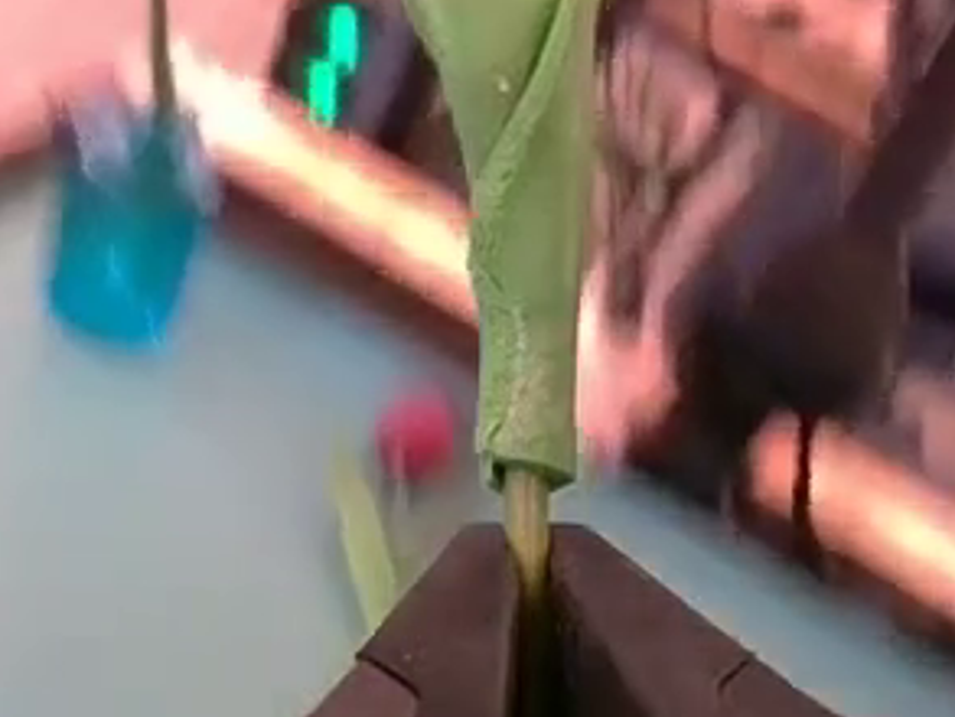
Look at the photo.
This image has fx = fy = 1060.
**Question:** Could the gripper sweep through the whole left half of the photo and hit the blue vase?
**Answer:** yes

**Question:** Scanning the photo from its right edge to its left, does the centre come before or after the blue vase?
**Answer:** before

